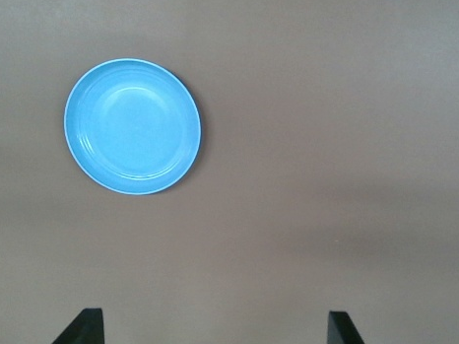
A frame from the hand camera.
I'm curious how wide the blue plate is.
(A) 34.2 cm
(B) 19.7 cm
B
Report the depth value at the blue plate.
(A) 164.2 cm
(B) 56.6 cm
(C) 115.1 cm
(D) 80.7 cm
B
